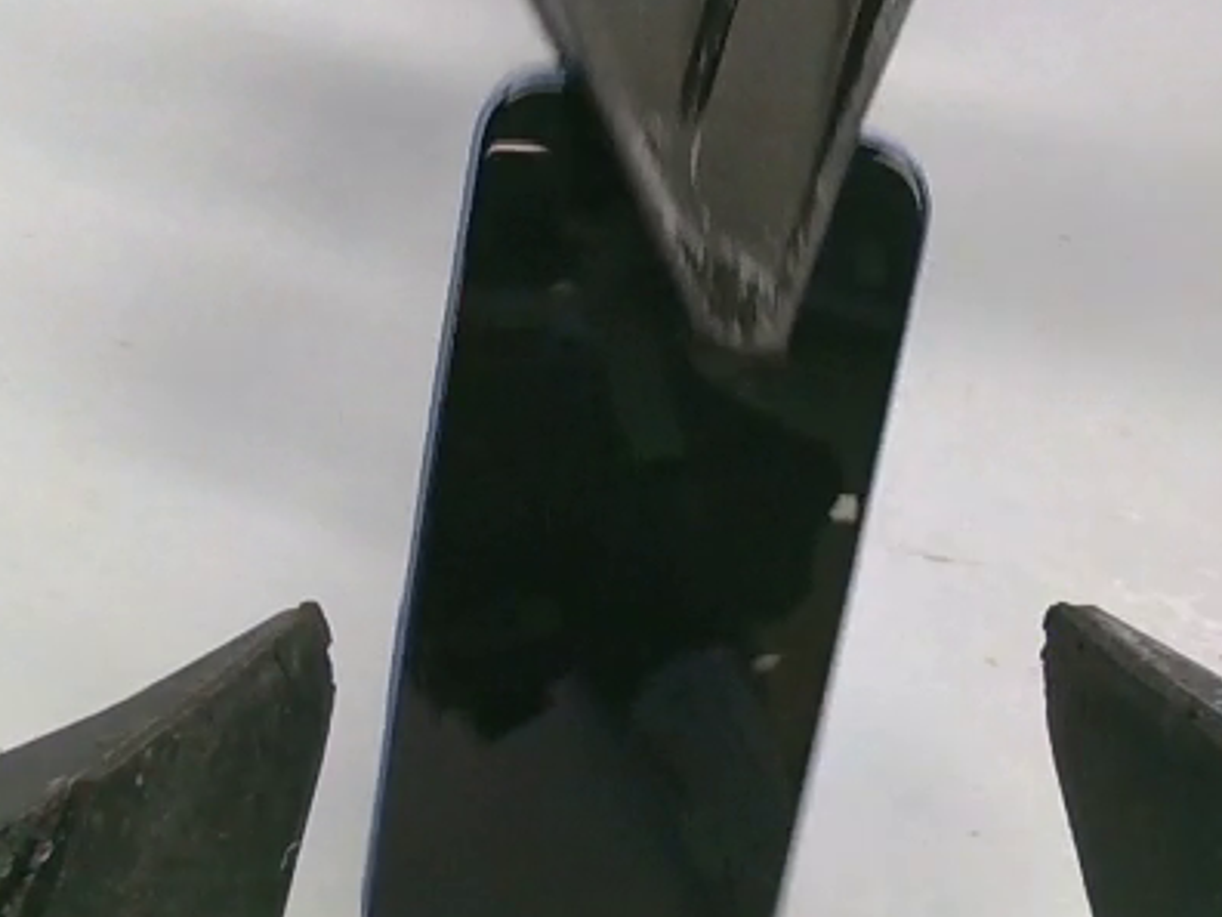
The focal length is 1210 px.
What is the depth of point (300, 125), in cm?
37.5
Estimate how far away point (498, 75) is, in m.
0.37
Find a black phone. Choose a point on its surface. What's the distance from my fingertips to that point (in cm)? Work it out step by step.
Where the fingertips would meet: pixel (684, 635), depth ~ 14.9 cm
Black phone: pixel (643, 498), depth ~ 18.5 cm
Ahead = object depth - fingertip depth = 18.5 - 14.9 = 3.6 cm
Right of the fingertips ~ -0.7 cm
Down from the fingertips ~ -1.7 cm
Distance = sqrt(ahead**2 + right**2 + down**2) = sqrt(3.6**2 + (-0.7)**2 + (-1.7)**2) = 4.0 cm
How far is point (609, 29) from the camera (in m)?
0.16
